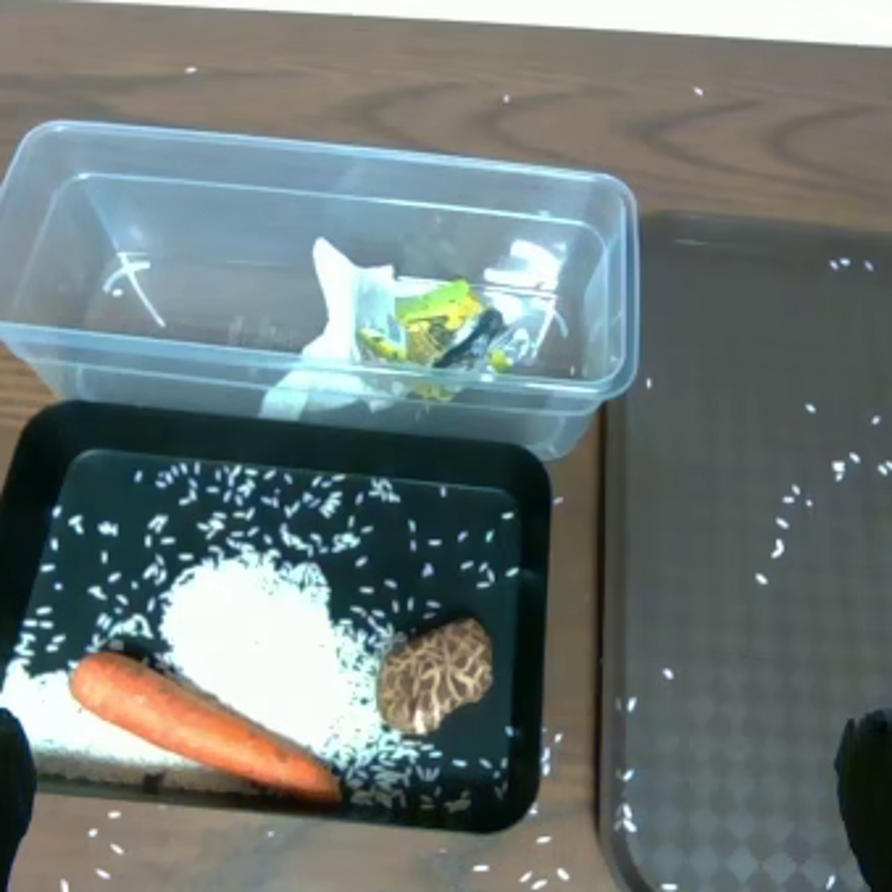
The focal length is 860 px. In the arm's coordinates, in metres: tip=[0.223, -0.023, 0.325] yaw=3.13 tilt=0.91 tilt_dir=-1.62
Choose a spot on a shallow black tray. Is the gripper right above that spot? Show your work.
Shallow black tray: pixel (82, 430)
Spot straight below the gripper: (398, 837)
Error right in the image ≈ -0.175 m
Error up in the image ≈ 0.195 m
Image right, in the arm's axes = (cos(yaw), sin(yaw)) = (cos(3.13), sin(3.13)) = (-1.000, 0.012)
Image up, in the arm's axes = (-sin(yaw), cos(yaw)) = (-0.012, -1.000)
Move = error right * image right + error up * image up = -0.175 * (-1.000, 0.012) + 0.195 * (-0.012, -1.000) = (0.173, -0.197) m
Target = tip + move = (0.223, -0.023) + (0.173, -0.197) = (0.396, -0.220) m
Length of the move = sqrt(0.173^2 + (-0.197)^2) = 0.262 m
Lined up (within 0.02 m)? 0.262 >= 0.02, so no
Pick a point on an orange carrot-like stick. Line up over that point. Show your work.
Orange carrot-like stick: pixel (117, 688)
Spot straight below the gripper: (398, 837)
Error right in the image ≈ -0.131 m
Error up in the image ≈ 0.060 m
Image right, in the arm's axes = (cos(yaw), sin(yaw)) = (cos(3.13), sin(3.13)) = (-1.000, 0.012)
Image up, in the arm's axes = (-sin(yaw), cos(yaw)) = (-0.012, -1.000)
Move = error right * image right + error up * image up = -0.131 * (-1.000, 0.012) + 0.060 * (-0.012, -1.000) = (0.130, -0.062) m
Target = tip + move = (0.223, -0.023) + (0.130, -0.062) = (0.353, -0.085) m
Length of the move = sqrt(0.130^2 + (-0.062)^2) = 0.144 m
Lined up before moving (within 0.02 m)? 0.144 >= 0.02, so no
